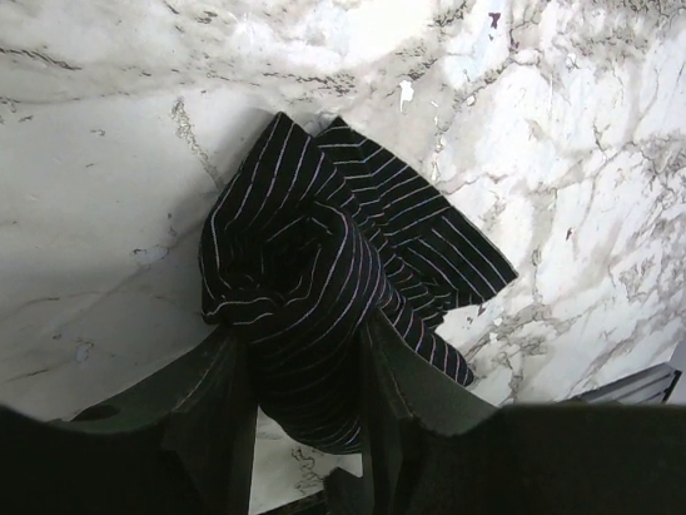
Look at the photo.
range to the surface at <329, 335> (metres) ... 0.125
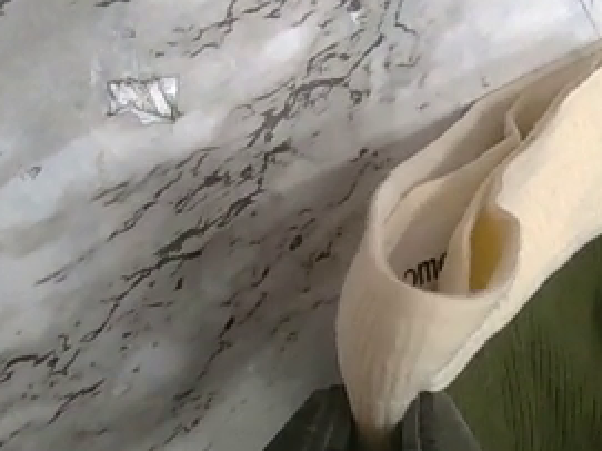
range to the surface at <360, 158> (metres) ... 0.170
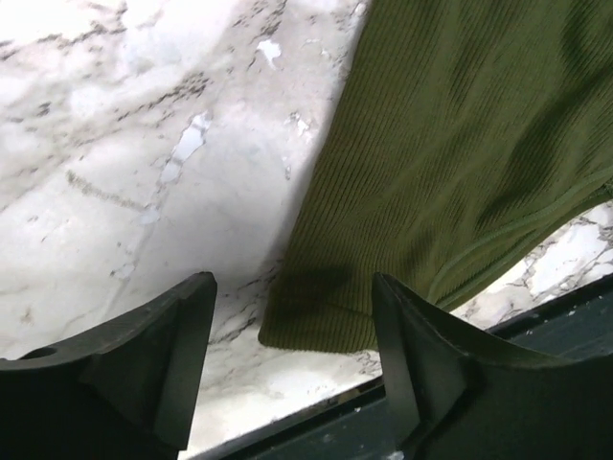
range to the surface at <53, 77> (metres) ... 0.109
